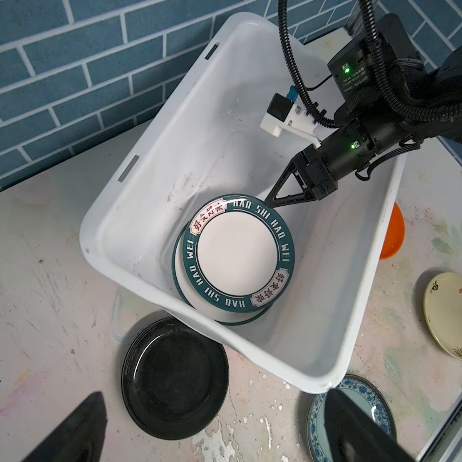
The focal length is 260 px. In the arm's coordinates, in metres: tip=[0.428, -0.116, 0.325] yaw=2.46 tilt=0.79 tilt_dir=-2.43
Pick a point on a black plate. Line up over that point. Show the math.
Black plate: pixel (176, 363)
Spot straight below the gripper: (174, 357)
Offset right in the picture ≈ 0.003 m
Offset up in the picture ≈ -0.008 m
Picture right, in the arm's axes = (cos(yaw), sin(yaw)) = (cos(2.46), sin(2.46)) = (-0.777, 0.630)
Picture up, in the arm's axes = (-sin(yaw), cos(yaw)) = (-0.630, -0.777)
Move = offset right · picture right + offset up · picture up = 0.003 · (-0.777, 0.630) + (-0.008) · (-0.630, -0.777) = (0.003, 0.008) m
Goal = tip + move = (0.428, -0.116) + (0.003, 0.008) = (0.431, -0.108) m
Length of the move = √(0.003² + 0.008²) = 0.009 m
Lined up before moving (within 0.02 m)? 0.009 < 0.02, so yes
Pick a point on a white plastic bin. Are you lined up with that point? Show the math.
White plastic bin: pixel (204, 153)
Spot straight below the gripper: (174, 357)
Offset right in the picture ≈ 0.041 m
Offset up in the picture ≈ 0.322 m
Picture right, in the arm's axes = (cos(yaw), sin(yaw)) = (cos(2.46), sin(2.46)) = (-0.777, 0.630)
Picture up, in the arm's axes = (-sin(yaw), cos(yaw)) = (-0.630, -0.777)
Move = offset right · picture right + offset up · picture up = 0.041 · (-0.777, 0.630) + 0.322 · (-0.630, -0.777) = (-0.235, -0.224) m
Goal = tip + move = (0.428, -0.116) + (-0.235, -0.224) = (0.193, -0.340) m
Length of the move = √((-0.235)² + (-0.224)²) = 0.325 m
Lined up (within 0.02 m)? 0.325 ≥ 0.02, so no
